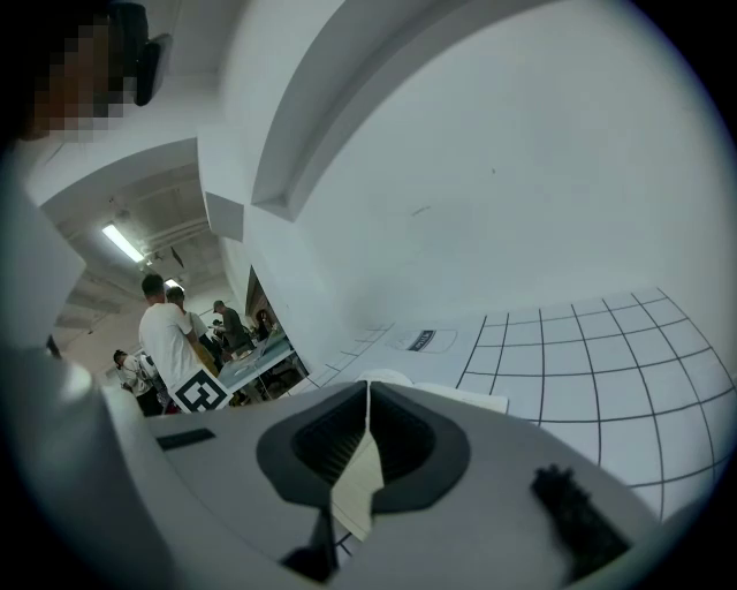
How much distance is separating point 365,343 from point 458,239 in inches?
15.85

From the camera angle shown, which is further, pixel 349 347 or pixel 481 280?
pixel 349 347

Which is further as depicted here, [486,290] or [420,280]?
[420,280]

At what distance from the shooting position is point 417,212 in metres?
0.387

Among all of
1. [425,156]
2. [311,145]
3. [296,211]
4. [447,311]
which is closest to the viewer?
[425,156]

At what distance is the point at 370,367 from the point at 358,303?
12.79 inches

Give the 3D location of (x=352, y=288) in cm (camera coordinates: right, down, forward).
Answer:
(-7.2, -1.7, 68.1)

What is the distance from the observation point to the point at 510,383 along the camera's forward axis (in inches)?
7.34

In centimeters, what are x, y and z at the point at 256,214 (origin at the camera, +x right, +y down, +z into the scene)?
(-52.8, -35.8, 67.7)

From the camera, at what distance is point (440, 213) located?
353 millimetres

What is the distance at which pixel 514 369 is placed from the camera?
20.2 centimetres

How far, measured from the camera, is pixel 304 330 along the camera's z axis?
0.738 metres

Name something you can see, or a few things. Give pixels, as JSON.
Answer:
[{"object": "cream page", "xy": [359, 485]}]

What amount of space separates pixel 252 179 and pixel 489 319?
0.931 meters

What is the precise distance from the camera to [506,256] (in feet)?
0.981

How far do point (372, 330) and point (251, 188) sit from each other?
2.541ft

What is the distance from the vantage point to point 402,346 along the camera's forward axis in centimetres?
43.2

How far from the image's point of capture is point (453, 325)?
1.332 feet
